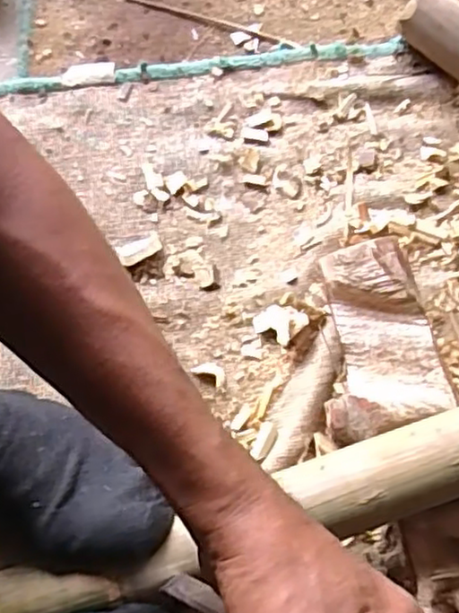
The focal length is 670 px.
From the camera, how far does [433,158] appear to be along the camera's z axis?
57.7cm

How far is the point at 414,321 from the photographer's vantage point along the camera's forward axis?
502 millimetres

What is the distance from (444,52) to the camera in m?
0.563

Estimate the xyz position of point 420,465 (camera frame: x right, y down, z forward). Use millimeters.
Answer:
(124, 101, 438)

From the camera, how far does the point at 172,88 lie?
0.599 meters

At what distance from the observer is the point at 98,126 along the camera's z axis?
59.5cm

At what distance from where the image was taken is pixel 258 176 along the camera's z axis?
579 mm

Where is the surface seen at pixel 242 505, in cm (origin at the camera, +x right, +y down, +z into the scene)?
(0.6, 8.6, 30.4)

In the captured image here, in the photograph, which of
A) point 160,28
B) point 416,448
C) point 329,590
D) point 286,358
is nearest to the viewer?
point 329,590

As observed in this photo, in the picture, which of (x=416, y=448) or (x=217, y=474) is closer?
(x=217, y=474)

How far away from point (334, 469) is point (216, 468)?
0.171 metres

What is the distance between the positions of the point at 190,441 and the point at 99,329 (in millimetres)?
64

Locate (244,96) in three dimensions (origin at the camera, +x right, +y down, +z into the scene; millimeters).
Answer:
(14, -193, 594)

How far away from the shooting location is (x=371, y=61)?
59.8cm

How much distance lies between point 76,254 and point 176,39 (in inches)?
15.25

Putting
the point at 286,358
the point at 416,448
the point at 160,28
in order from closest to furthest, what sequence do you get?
the point at 416,448 → the point at 286,358 → the point at 160,28

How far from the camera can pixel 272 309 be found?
1.814 feet

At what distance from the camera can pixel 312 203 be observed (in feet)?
1.882

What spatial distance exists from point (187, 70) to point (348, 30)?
15.9 centimetres

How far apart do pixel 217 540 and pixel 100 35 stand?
48.6cm

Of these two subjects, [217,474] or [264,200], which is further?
[264,200]

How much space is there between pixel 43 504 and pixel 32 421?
0.058m

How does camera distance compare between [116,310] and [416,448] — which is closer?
[116,310]
